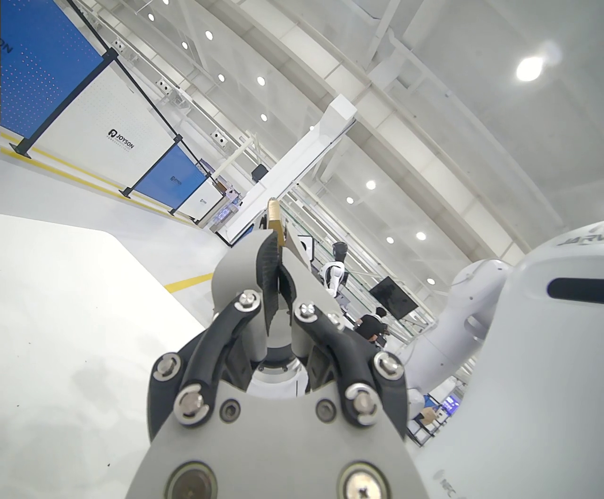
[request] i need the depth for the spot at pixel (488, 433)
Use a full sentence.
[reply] Measured from the camera, the spot at pixel (488, 433) is 186 millimeters away.
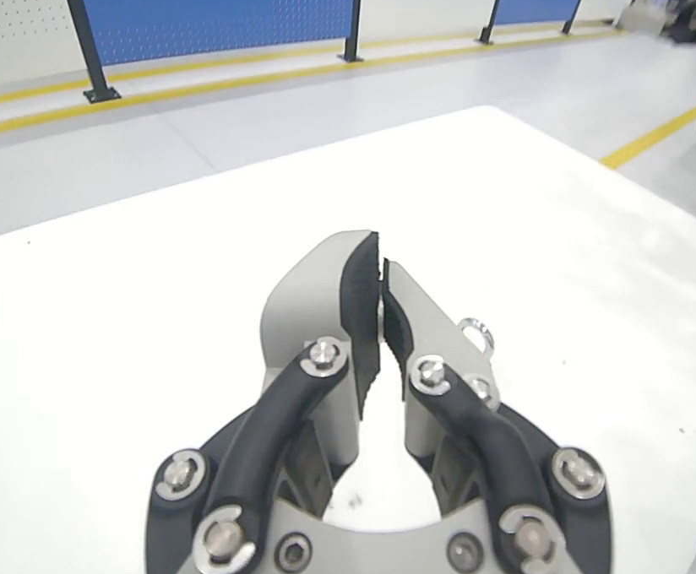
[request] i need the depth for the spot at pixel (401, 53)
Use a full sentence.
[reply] Measured from the camera, the spot at pixel (401, 53) is 2592 millimeters away.
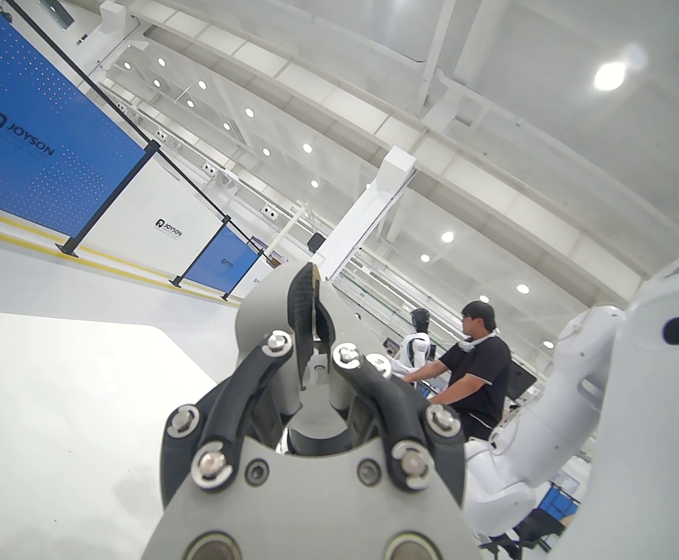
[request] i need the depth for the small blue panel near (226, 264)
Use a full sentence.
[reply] Measured from the camera, the small blue panel near (226, 264) is 3977 millimeters away.
